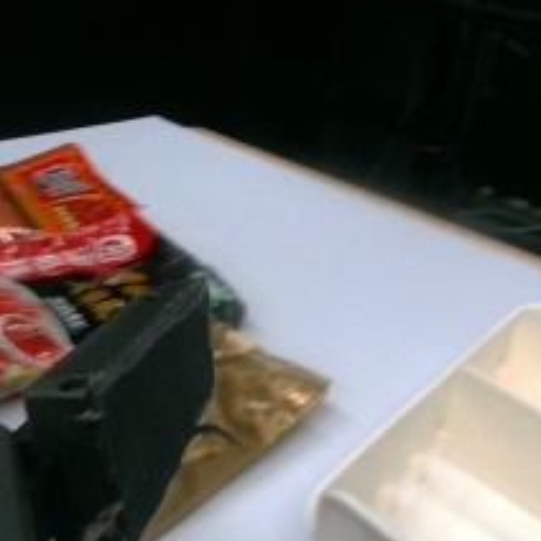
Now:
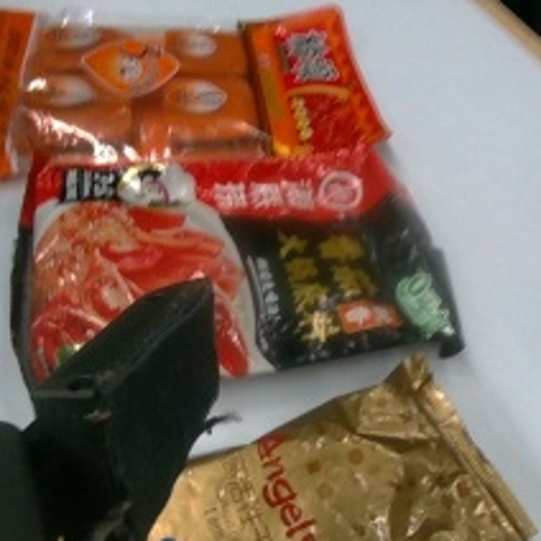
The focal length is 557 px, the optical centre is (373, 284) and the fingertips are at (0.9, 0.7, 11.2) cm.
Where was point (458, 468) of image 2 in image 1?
[264, 368]
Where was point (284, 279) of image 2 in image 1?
[83, 304]
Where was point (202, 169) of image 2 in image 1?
out of view
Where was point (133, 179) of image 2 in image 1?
out of view
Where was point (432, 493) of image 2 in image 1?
[249, 386]
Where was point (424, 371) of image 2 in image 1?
[221, 326]
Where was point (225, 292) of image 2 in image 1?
[31, 317]
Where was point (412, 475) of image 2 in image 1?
[229, 377]
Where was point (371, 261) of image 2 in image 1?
[156, 280]
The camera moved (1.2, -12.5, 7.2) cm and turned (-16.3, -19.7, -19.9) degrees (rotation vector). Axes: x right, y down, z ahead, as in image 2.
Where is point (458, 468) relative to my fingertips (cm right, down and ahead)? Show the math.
Match in image 1: (264, 368)
Lens distortion: small
Without the rotation = (264, 368) rotated by (16.3, 19.7, 19.9) degrees = (461, 201)
Disparity in y = 201 - 468 = -267 px
Pixels from centre = 201 - 284 = -83 px
Depth = (focal length · move down - pixels from centre · move ahead) / disparity = (557 · (-12.5) - (-83) · 7.2) / (-267) = (-6962.5 - (-597.6)) / (-267) = -6364.9 / (-267) = 23.8 cm
Right of the camera = (x - centre x) · depth / focal length = (458 - 373) · 23.8 / 557 = 3.6 cm
Down from the camera = (y - centre y) · depth / focal length = (468 - 284) · 23.8 / 557 = 7.9 cm
From the fingertips = (right, down, depth) - fingertips = (3.6, 7.9, 23.8) - (0.9, 0.7, 11.2) = (2.7, 7.2, 12.6) cm
Is that point where the fingertips would close? no
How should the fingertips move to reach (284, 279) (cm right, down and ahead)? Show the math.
Match in image 1: (83, 304)
Lens distortion: small
Without the rotation = (83, 304) rotated by (16.3, 19.7, 19.9) degrees = (322, 87)
Disparity in y = 87 - 279 = -192 px
Pixels from centre = 87 - 284 = -197 px
Depth = (focal length · move down - pixels from centre · move ahead) / disparity = (557 · (-12.5) - (-197) · 7.2) / (-192) = (-6962.5 - (-1418.4)) / (-192) = -5544.1 / (-192) = 28.9 cm
Right of the camera = (x - centre x) · depth / focal length = (284 - 373) · 28.9 / 557 = -4.6 cm
Down from the camera = (y - centre y) · depth / focal length = (279 - 284) · 28.9 / 557 = -0.3 cm
From the fingertips = (right, down, depth) - fingertips = (-4.6, -0.3, 28.9) - (0.9, 0.7, 11.2) = (-5.5, -1.0, 17.7) cm
Is that point where the fingertips would close? no
